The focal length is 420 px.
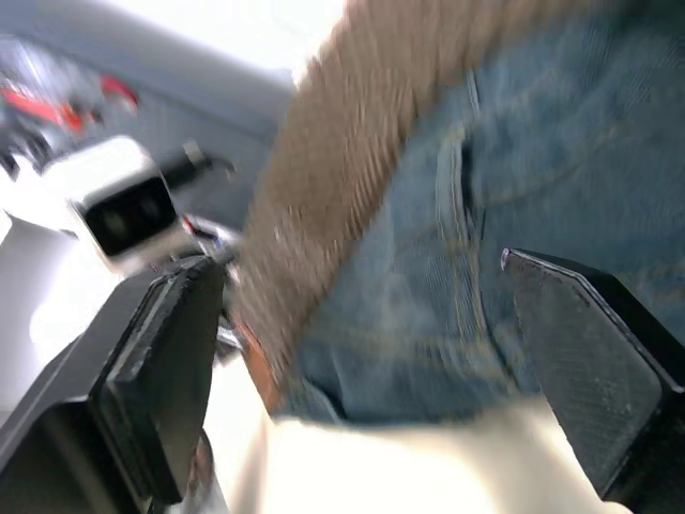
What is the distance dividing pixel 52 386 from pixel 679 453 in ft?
0.29

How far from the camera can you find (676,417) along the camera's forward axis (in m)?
0.06

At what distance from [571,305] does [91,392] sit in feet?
0.26

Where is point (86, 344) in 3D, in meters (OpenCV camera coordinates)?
(-0.038, 0.015, 0.062)

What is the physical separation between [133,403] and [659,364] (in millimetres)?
74

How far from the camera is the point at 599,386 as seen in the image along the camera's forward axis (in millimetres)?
69

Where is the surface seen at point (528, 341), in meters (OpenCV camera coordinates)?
(0.044, 0.022, 0.097)

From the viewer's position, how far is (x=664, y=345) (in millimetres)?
61

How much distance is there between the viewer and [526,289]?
9.3 cm

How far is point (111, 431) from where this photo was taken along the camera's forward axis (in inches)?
2.24

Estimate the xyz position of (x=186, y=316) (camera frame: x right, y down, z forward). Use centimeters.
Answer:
(-2.7, 1.2, 7.2)

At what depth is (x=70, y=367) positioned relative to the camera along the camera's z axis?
0.191 feet

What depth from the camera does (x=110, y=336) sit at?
6.2cm

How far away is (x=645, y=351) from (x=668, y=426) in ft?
0.03

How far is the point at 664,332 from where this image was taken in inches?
2.47

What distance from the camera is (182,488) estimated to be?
2.70 inches

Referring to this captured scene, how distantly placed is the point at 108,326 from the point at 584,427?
82mm
